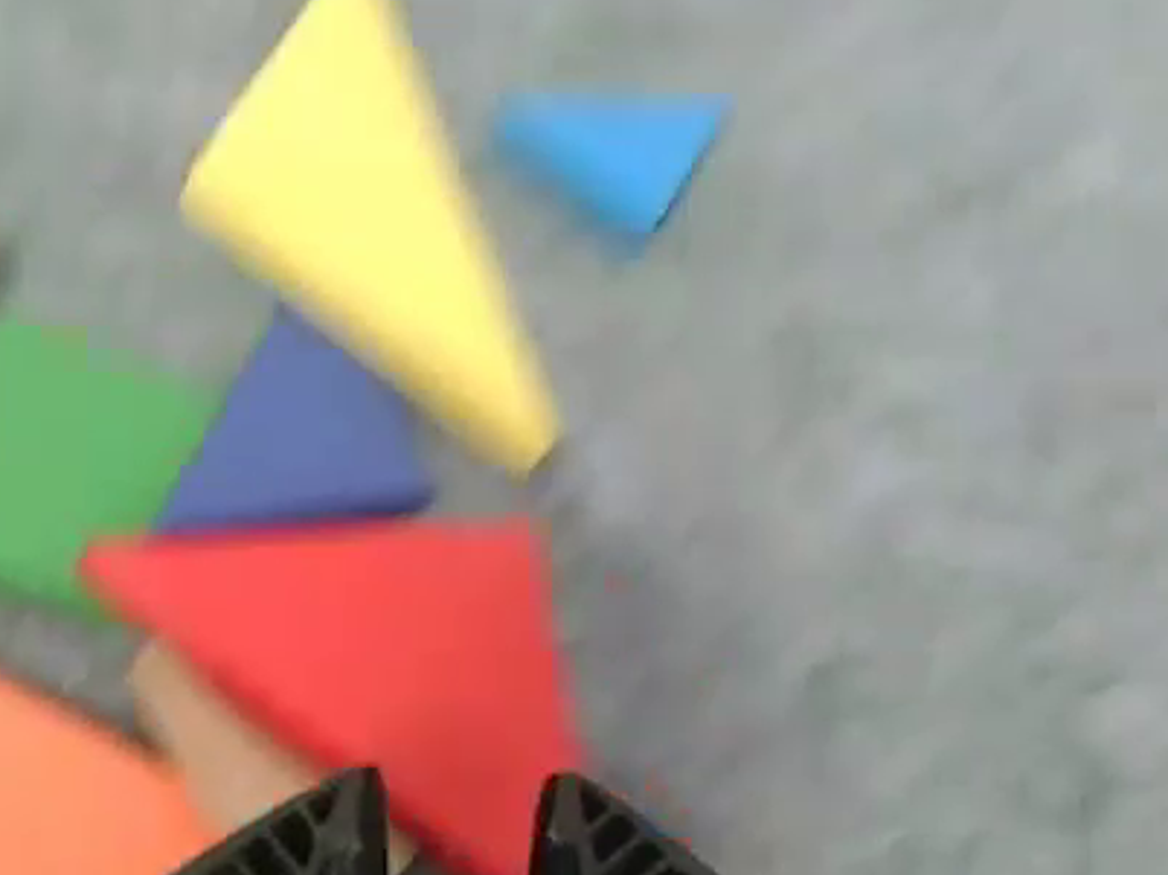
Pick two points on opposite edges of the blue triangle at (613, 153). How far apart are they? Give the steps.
Real size ≈ 2.5 cm
Endpoints: (613, 94), (613, 231)
Size in the image = 231 − 94 = 137 px
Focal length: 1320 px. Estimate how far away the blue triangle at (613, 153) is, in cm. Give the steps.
Depth = focal length × real size / size in the image = 1320 × 2.5 / 137 = 24.1 cm
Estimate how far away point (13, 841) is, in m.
0.16
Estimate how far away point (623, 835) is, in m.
0.12
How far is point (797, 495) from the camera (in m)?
0.23
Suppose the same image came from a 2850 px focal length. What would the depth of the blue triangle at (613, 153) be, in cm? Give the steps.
Depth = focal length × real size / size in the image = 2850 × 2.5 / 137 = 52.0 cm
